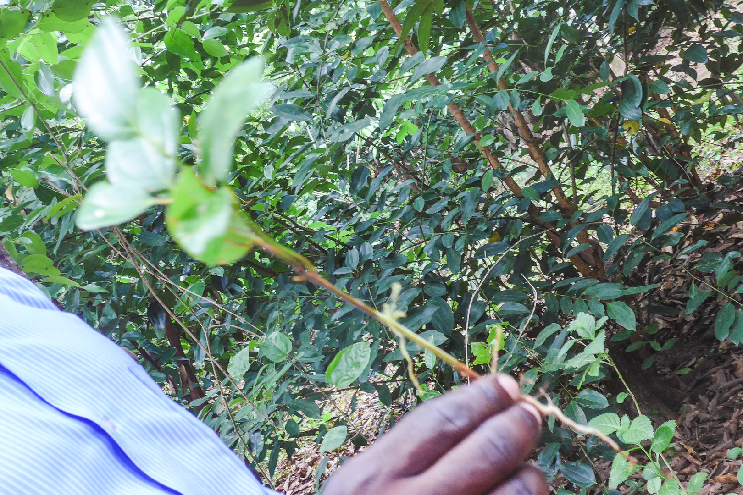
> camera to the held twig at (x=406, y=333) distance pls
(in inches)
13.9
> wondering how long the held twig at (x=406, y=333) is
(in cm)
23.4
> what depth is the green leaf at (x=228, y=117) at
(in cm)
25.9
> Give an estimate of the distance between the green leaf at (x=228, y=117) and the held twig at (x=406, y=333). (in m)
0.150
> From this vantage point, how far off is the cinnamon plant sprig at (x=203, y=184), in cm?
26.3
